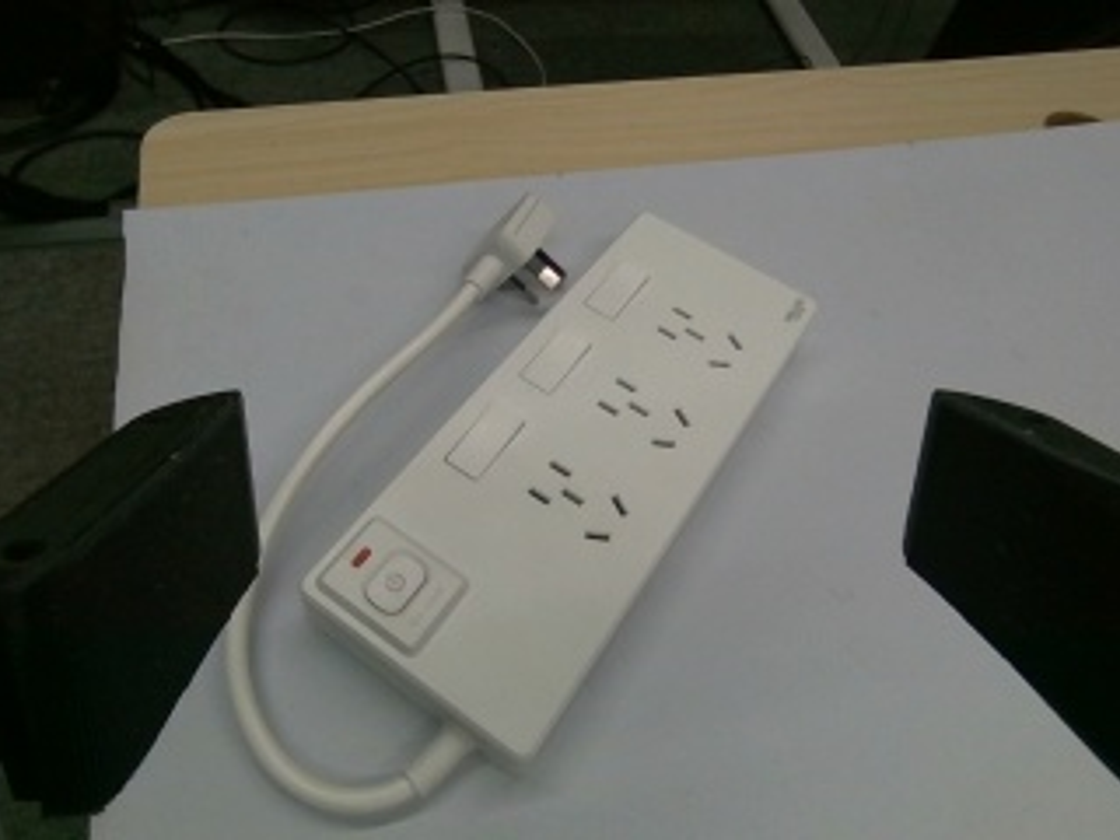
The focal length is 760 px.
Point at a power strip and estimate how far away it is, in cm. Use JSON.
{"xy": [477, 582], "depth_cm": 23.4}
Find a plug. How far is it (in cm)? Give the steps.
Position in the image: (512, 264)
Edge pixels: (486, 295), (548, 234)
Span in the image = √((548 - 486)² + (295 - 234)²) = 87 px
Actual span ≈ 3.6 cm
Depth = focal length × actual span / span in the image = 760 × 3.6 / 87 = 31.4 cm
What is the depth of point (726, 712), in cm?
24.3
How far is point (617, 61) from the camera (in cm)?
143.3
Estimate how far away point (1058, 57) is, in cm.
49.0
